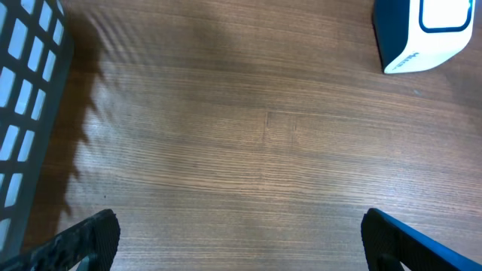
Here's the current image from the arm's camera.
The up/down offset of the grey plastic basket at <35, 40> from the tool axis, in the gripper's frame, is 6 centimetres up.
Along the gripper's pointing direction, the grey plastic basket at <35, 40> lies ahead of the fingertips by 14 centimetres.
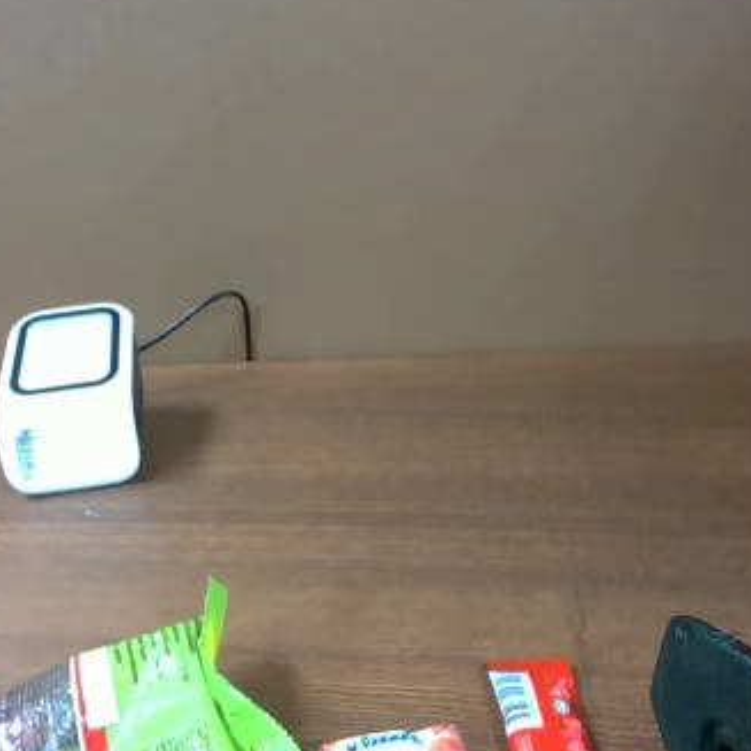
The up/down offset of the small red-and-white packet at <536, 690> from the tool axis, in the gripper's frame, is 17 centimetres down.
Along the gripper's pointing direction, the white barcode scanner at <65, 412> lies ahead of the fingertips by 35 centimetres.
